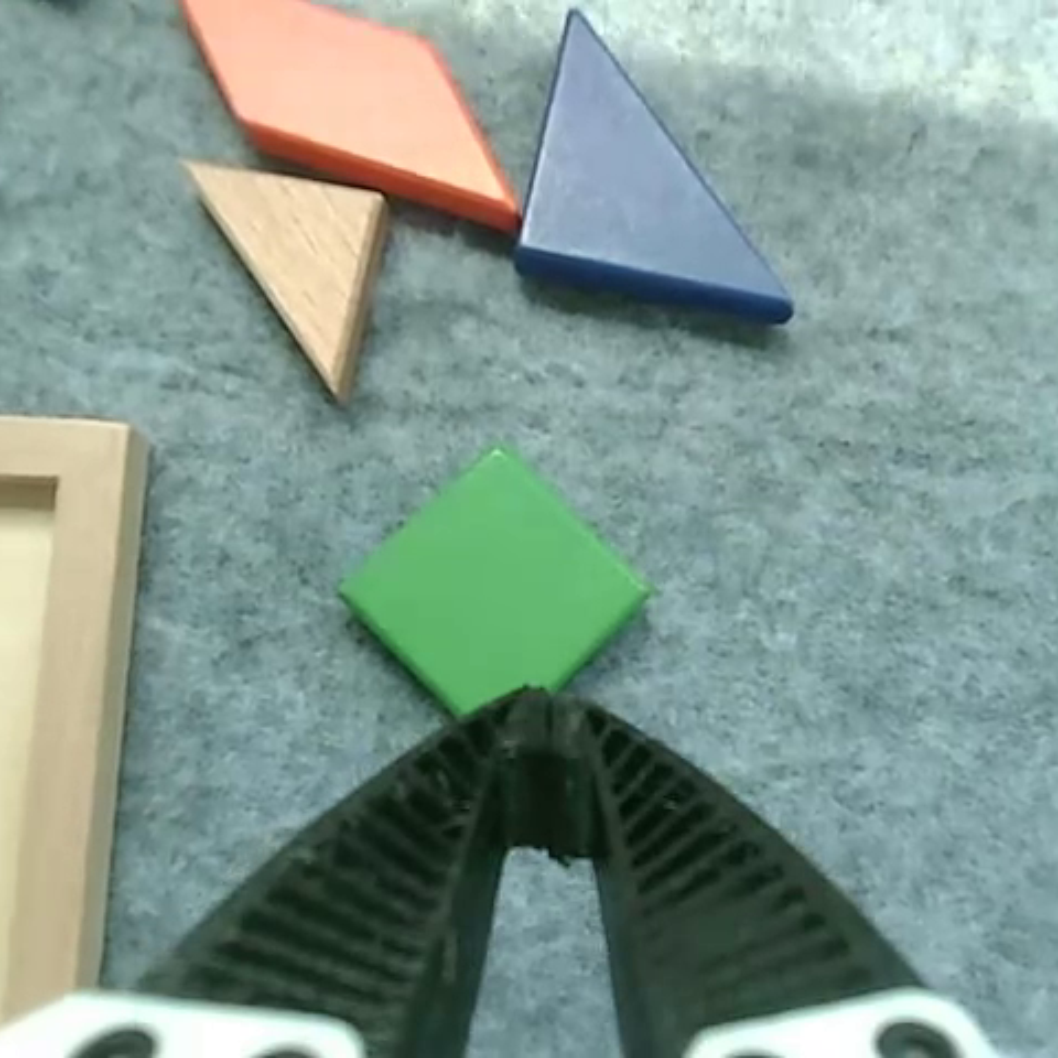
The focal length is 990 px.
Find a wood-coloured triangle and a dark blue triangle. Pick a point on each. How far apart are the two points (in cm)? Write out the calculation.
Wood-coloured triangle: pixel (309, 252), depth: about 16.4 cm
Dark blue triangle: pixel (627, 199), depth: about 16.9 cm
Offset in the image plane: about 5.3 cm
Depth offset = 16.9 - 16.4 = 0.5 cm
Straight-line distance = sqrt(offset in the image plane^2 + depth offset^2) = sqrt(5.3^2 + 0.5^2) = 5.3 cm
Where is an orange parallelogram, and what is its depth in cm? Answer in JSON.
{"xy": [353, 100], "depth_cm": 16.9}
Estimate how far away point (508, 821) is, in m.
0.110
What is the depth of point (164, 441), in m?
0.167
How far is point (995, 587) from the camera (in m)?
0.173
